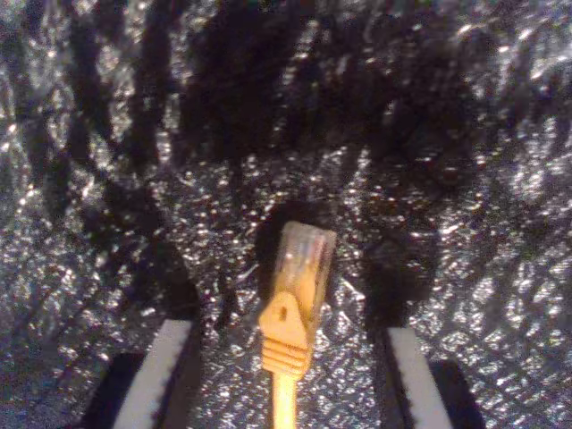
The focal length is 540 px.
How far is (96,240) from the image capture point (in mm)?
132

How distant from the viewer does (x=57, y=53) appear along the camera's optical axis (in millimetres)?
109

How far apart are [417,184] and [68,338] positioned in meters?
0.101

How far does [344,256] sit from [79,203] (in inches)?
2.57

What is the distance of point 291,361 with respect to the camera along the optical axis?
0.442 ft

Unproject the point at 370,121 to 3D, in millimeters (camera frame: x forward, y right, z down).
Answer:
(120, 17, -20)

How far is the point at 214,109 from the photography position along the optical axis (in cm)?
11.6

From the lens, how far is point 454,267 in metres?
0.144

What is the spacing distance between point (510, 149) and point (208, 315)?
8.7 cm

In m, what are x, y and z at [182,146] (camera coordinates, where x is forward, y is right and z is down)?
(0.121, -0.024, -0.015)

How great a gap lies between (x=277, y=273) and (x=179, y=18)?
0.061m

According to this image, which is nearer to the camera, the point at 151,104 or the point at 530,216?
the point at 151,104

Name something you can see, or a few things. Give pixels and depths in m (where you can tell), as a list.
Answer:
- cable [295, 305]
- black mat [465, 134]: 0.123 m

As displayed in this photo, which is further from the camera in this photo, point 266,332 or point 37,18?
point 266,332

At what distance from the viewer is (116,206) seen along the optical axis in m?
0.127

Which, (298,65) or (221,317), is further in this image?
(221,317)

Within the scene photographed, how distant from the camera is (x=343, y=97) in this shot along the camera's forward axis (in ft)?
0.383

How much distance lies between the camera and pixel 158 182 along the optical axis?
12.5 centimetres
